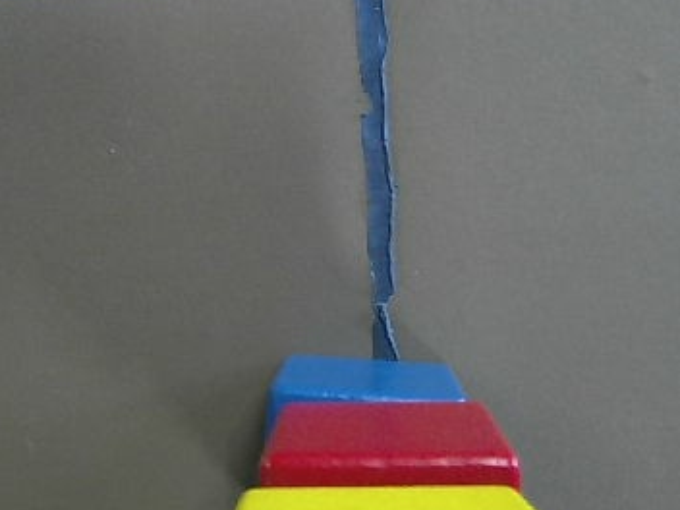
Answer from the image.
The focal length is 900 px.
depth of the point at [565, 337]
(Unit: cm)
27.2 cm
What's the depth to the point at [520, 323] (cm)?
27.1 cm
How far is the point at [194, 188] from where the picture was taken (cm)?
27.1 cm
In this picture, how far from the camera is the point at [80, 12] (cm)?
26.8 cm
how far away is the point at [601, 10] from the camera in this shot
(Unit: cm)
26.5 cm
How much distance separates the camera from the point at [105, 416] (cm)?
27.6 cm
